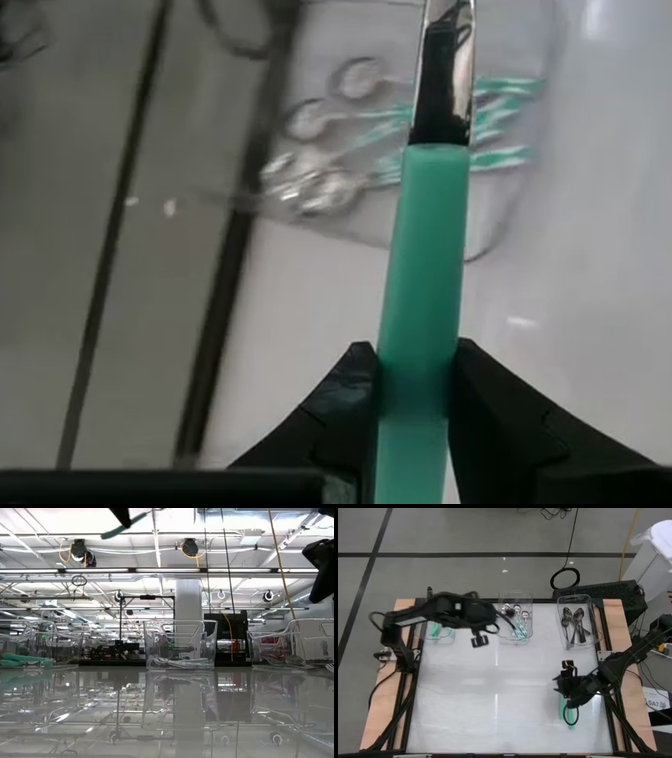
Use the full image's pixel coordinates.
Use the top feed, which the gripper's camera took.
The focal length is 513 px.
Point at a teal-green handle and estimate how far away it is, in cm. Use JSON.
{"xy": [422, 263], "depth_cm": 9.1}
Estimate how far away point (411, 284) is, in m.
0.09
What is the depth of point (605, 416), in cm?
35.8
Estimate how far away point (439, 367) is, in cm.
9.3
